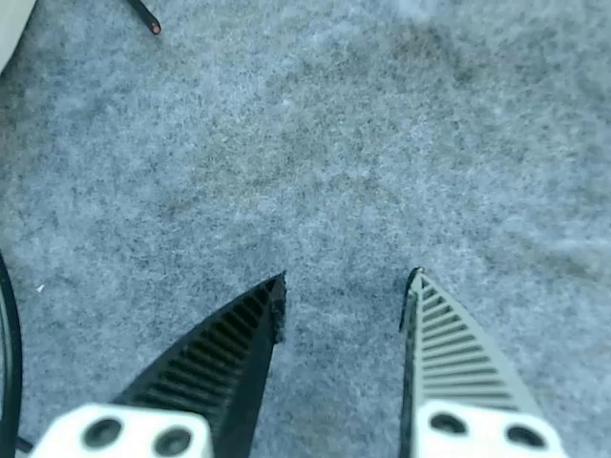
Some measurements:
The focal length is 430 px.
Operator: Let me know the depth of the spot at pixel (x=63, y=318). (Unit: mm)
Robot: 159
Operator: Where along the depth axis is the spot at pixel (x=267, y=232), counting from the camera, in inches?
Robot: 6.0
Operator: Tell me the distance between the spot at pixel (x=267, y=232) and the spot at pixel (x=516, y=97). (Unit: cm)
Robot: 9.3
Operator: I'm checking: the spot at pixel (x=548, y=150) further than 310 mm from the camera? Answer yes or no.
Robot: no
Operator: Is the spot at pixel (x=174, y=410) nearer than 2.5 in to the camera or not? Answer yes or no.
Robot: no
